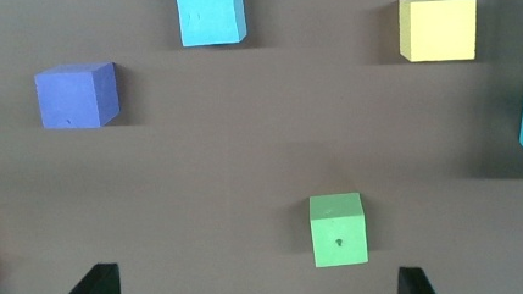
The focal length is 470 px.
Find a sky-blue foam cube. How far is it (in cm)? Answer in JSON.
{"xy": [211, 9], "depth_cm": 46.6}
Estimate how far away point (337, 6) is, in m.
0.519
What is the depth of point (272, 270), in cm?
60.4
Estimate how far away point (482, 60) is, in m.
0.529
